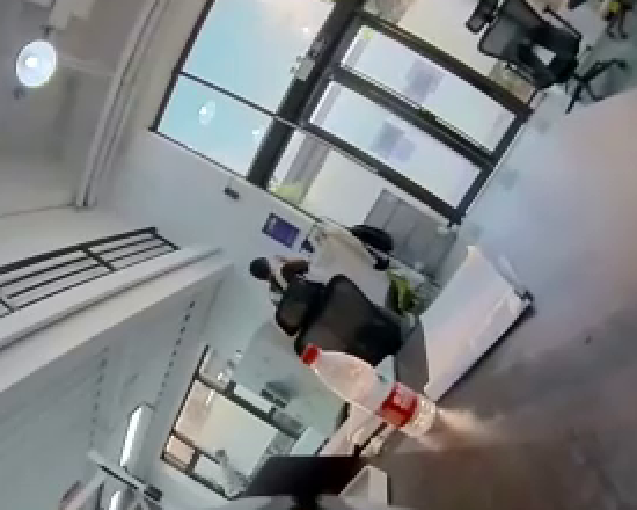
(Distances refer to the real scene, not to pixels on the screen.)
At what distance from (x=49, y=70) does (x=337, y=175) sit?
3.50m

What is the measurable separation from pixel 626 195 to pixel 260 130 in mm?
4462

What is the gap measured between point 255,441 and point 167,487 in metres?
2.20

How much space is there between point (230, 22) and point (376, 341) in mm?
4564

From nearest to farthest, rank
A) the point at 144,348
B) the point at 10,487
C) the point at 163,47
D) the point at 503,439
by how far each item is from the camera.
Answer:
the point at 503,439
the point at 10,487
the point at 144,348
the point at 163,47

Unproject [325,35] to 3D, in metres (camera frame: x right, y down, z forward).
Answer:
(0.089, -2.670, 4.055)

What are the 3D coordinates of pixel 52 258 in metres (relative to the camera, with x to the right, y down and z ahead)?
(-2.692, -0.063, 3.065)

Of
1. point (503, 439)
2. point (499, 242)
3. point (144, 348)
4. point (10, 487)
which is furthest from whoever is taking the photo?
point (144, 348)

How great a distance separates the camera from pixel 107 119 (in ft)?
13.71

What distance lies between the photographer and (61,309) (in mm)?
2205

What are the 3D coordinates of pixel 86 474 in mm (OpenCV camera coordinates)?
(-3069, 2734, 3460)

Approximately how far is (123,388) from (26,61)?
3814 millimetres

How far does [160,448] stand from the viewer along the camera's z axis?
5.15m

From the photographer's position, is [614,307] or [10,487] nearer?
[614,307]

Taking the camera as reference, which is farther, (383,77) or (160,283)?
(383,77)

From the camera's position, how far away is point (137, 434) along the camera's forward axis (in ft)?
12.26

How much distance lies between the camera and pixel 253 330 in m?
4.63

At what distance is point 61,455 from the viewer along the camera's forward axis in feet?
9.04

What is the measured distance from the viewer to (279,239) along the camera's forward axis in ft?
14.22

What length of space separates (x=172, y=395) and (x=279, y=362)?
2.12 meters

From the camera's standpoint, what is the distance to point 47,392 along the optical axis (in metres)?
2.27

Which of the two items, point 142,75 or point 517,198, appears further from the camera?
point 142,75

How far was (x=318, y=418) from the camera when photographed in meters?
4.20
